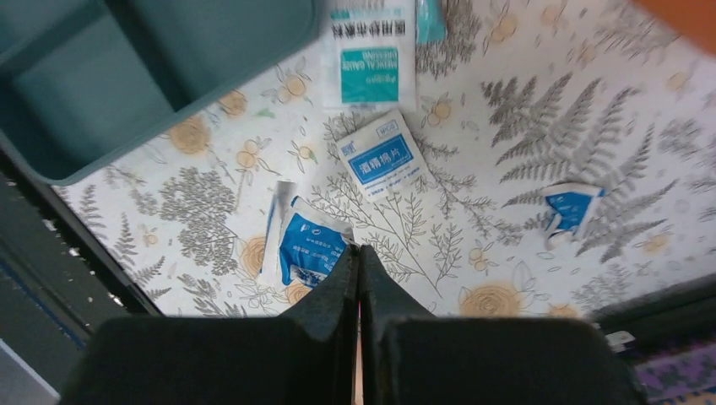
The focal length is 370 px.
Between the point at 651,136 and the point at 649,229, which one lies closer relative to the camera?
the point at 651,136

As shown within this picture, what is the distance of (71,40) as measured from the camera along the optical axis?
230 millimetres

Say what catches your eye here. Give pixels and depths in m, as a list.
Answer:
- teal tray [101,76]: 0.237 m

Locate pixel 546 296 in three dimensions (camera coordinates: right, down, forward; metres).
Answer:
(0.139, 0.068, 0.273)

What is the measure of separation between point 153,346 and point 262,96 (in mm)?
226

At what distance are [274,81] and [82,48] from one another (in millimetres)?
126

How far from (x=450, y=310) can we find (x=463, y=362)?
267 millimetres

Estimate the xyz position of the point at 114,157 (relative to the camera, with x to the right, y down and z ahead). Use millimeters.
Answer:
(-155, -31, 227)

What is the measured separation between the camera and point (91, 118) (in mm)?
247

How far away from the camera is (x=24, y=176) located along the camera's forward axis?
26.8 cm

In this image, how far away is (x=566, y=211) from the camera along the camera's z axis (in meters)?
0.239

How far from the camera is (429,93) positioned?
0.229 meters

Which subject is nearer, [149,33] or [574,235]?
[149,33]

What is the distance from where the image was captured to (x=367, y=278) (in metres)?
0.103

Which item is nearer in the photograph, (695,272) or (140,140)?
(140,140)

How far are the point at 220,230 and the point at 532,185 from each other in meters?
0.224

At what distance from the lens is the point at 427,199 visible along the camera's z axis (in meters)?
0.253

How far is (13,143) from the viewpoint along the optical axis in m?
0.229
